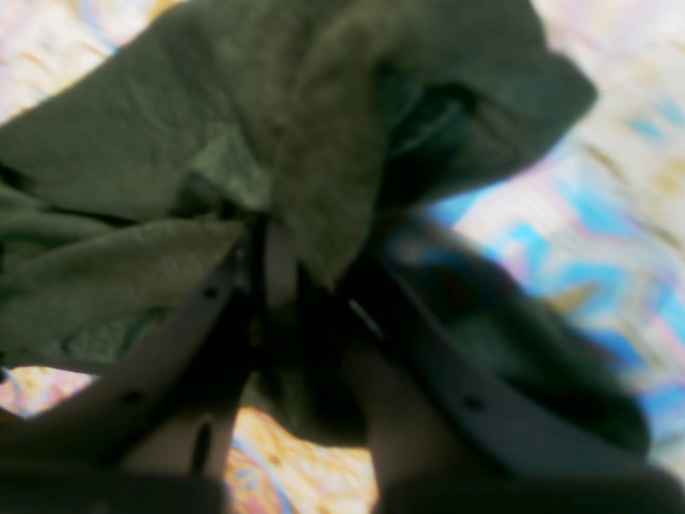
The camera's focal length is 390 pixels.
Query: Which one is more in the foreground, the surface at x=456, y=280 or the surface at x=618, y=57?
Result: surface at x=618, y=57
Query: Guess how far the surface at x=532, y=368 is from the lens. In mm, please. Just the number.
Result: 118
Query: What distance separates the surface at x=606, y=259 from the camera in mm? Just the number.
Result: 111
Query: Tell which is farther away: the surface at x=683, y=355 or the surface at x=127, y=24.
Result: surface at x=127, y=24
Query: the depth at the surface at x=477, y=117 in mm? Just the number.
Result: 101
